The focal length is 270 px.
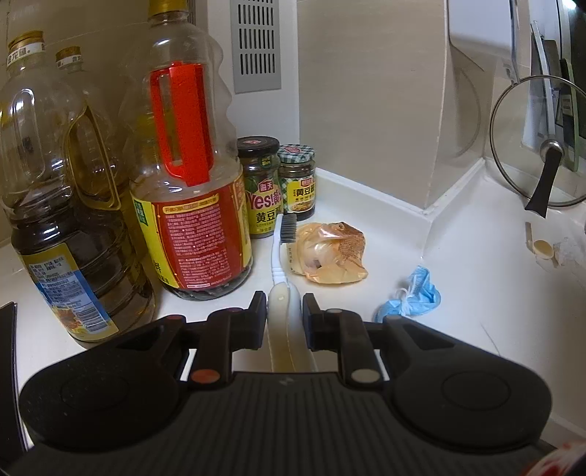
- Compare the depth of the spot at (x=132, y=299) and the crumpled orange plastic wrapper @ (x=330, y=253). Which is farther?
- The crumpled orange plastic wrapper @ (x=330, y=253)
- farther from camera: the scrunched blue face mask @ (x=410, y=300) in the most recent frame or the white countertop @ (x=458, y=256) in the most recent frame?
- The white countertop
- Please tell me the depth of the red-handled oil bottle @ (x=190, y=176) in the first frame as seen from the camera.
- Approximately 0.203 metres
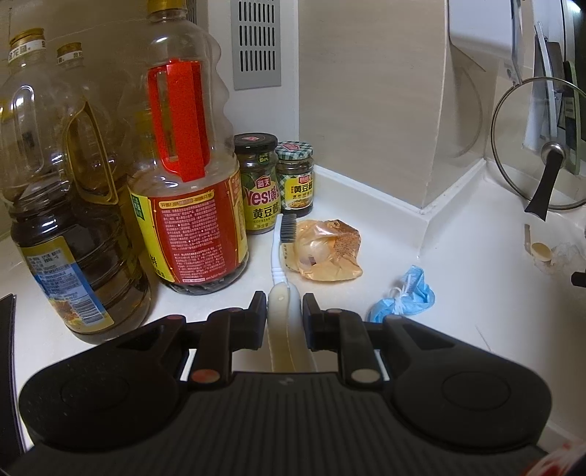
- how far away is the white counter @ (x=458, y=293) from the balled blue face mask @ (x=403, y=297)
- Approximately 0.101 metres
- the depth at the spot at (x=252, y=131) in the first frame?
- Approximately 0.372 metres
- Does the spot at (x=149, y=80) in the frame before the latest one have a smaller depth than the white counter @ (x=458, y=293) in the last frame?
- Yes
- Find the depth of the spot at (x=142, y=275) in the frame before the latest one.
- Approximately 0.241 metres
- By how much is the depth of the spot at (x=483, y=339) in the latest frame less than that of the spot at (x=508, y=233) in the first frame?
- 0.155 metres
